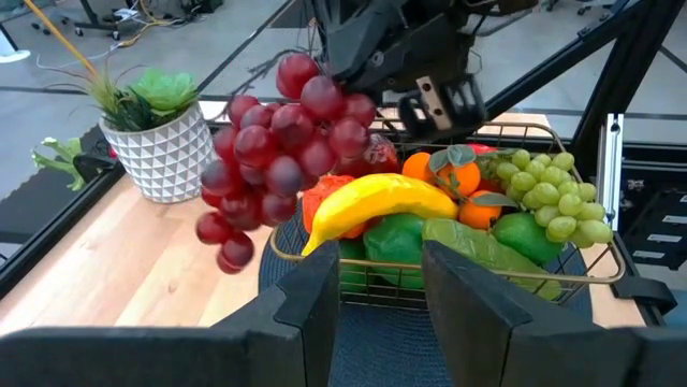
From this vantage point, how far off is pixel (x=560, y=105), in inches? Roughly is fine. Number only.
94
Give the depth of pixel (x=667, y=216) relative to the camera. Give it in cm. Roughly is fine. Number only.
53
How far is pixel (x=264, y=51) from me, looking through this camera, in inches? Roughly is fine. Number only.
129
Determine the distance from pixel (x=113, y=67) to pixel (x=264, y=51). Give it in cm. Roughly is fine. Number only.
137
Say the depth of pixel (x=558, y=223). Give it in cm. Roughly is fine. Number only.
29
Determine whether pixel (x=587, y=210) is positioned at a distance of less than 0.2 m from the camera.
No
